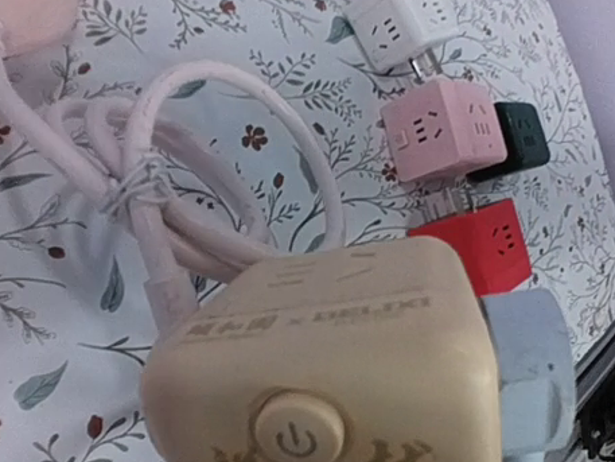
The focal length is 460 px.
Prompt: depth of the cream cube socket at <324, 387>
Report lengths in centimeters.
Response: Approximately 6.0 centimeters.

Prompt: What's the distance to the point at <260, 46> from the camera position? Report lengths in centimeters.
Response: Approximately 28.1 centimeters.

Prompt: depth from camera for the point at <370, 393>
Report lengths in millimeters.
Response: Approximately 59 millimeters.

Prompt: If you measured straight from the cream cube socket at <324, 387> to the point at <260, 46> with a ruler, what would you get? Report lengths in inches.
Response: Approximately 10.4 inches.

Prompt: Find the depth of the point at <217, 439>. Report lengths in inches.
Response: Approximately 2.5 inches.

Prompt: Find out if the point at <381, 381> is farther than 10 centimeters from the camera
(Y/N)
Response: N.

